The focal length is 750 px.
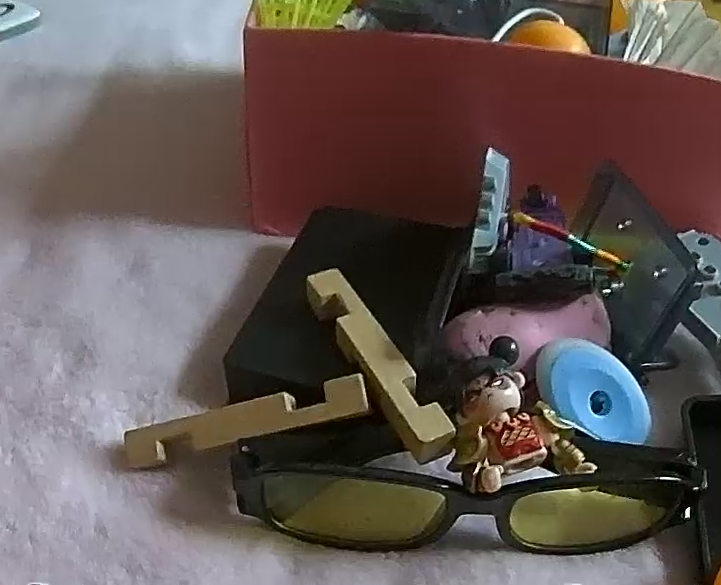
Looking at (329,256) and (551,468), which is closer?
(551,468)

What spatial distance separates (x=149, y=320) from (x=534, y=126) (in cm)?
16.3

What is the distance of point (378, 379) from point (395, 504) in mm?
36

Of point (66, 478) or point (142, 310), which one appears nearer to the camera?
point (66, 478)

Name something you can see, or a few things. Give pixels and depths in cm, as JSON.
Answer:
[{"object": "blue disc", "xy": [593, 393], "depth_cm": 23.8}, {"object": "pink box", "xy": [543, 129], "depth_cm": 28.1}]

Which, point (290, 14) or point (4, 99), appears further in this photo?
point (4, 99)

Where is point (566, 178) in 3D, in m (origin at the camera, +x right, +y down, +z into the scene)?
(0.083, -0.048, 0.295)

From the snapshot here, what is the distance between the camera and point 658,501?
0.675 feet

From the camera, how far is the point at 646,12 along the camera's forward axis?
288 mm

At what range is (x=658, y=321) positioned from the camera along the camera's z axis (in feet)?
0.790

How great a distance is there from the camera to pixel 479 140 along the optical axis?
28.5 cm

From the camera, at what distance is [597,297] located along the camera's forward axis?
0.788 ft

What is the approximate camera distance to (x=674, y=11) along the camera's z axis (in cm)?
27.7

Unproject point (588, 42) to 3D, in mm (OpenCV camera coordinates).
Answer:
(106, -119, 325)

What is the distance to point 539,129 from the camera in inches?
11.06

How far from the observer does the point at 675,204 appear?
0.302 meters

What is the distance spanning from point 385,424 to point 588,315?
77mm

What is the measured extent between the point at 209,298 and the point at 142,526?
0.100 meters
